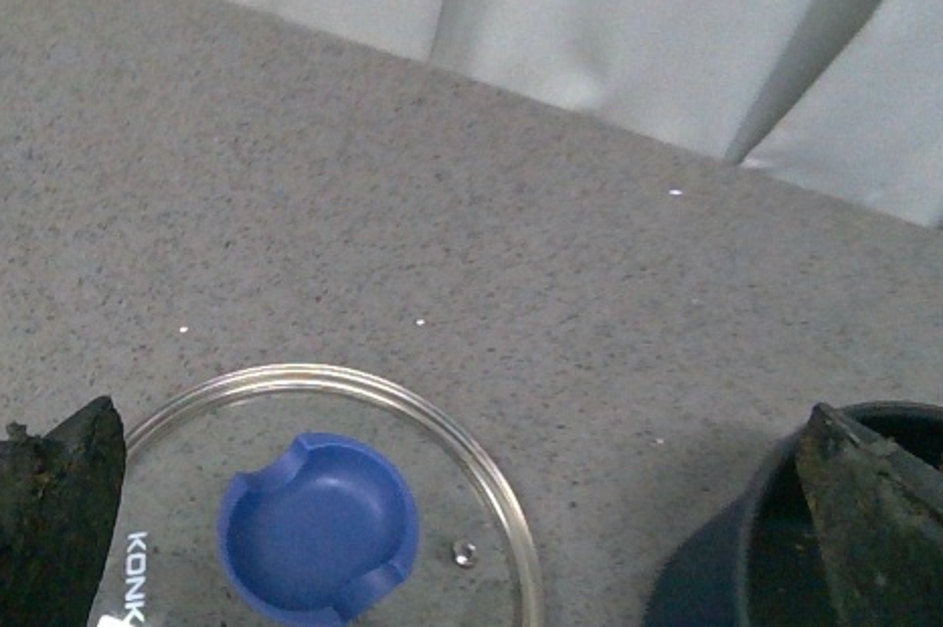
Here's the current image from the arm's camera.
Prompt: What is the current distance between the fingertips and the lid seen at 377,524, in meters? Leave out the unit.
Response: 0.158

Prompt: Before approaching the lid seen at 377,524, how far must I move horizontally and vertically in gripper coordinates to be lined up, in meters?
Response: left by 0.009, down by 0.120

